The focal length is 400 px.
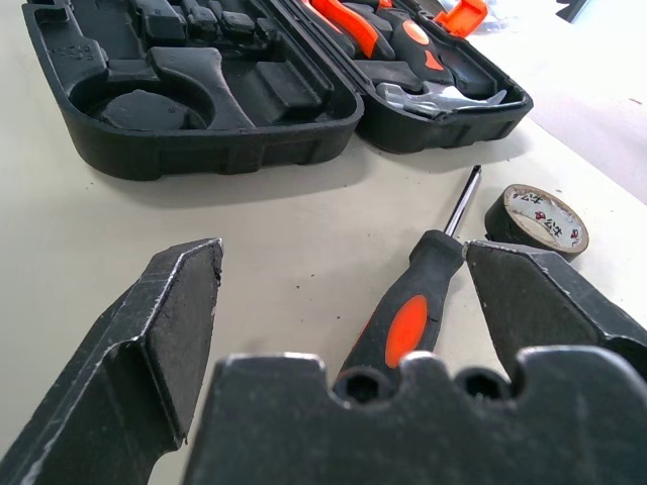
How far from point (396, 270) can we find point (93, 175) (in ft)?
0.469

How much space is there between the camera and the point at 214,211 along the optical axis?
18.0cm

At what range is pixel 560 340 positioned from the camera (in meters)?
0.066

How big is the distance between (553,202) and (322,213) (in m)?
0.140

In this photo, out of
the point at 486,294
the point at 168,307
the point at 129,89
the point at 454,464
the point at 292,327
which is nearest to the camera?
the point at 454,464

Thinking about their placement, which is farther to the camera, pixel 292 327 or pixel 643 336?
pixel 292 327

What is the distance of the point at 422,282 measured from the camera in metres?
0.168

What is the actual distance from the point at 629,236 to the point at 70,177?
0.330 metres

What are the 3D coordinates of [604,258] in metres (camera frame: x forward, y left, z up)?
(0.242, -0.176, -0.011)

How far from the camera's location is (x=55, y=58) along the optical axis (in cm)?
17.5

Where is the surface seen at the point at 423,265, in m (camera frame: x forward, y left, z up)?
(0.177, -0.047, -0.011)

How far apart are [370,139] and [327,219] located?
0.078 meters

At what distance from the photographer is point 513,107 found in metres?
0.263

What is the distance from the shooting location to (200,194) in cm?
18.5

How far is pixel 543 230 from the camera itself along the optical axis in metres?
0.231

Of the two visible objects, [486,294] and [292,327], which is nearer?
[486,294]

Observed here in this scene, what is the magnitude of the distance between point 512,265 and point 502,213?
0.489 ft

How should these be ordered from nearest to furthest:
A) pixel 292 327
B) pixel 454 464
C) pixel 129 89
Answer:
pixel 454 464 < pixel 292 327 < pixel 129 89

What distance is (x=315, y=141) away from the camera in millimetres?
205

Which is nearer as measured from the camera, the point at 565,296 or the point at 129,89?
the point at 565,296

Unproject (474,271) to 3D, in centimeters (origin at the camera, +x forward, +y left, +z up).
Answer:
(10.1, -4.0, -0.8)

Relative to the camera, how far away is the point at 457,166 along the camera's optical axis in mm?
266
